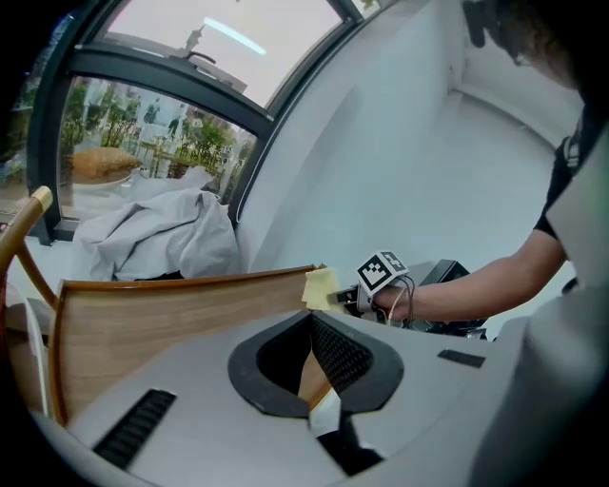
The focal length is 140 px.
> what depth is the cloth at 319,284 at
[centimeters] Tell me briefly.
37.7 cm or so.
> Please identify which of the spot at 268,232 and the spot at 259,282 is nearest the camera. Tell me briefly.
Going with the spot at 259,282.
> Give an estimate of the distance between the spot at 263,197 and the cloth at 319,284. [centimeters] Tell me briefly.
approx 38.3 cm
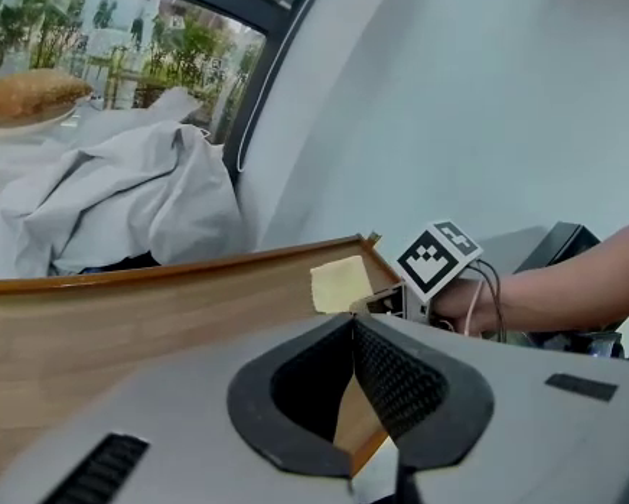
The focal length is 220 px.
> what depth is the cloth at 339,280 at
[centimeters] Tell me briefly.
34.4 cm or so.
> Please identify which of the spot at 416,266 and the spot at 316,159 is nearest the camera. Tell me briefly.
Going with the spot at 416,266.
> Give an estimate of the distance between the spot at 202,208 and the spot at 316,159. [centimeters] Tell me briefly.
approx 26.6 cm
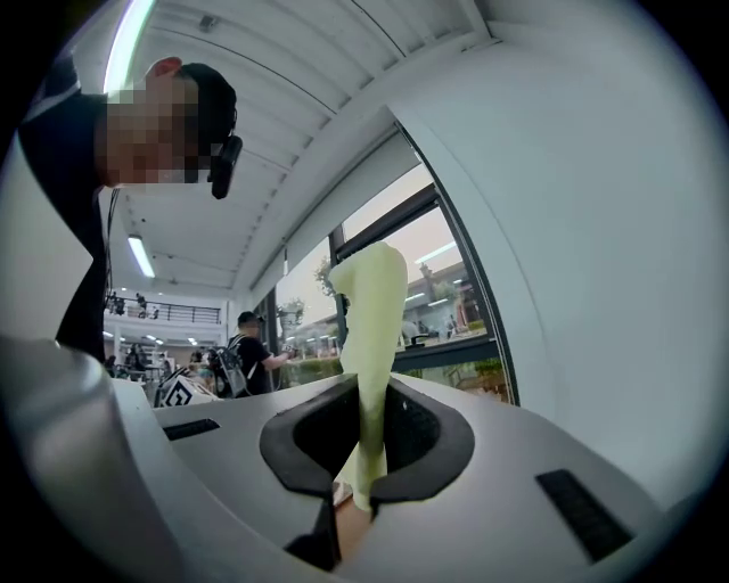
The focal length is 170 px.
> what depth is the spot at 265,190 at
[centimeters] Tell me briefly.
151.0 cm or so.
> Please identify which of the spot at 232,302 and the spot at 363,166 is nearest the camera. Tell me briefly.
Going with the spot at 363,166.
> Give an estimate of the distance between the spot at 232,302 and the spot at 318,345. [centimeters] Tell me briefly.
approx 269.5 cm
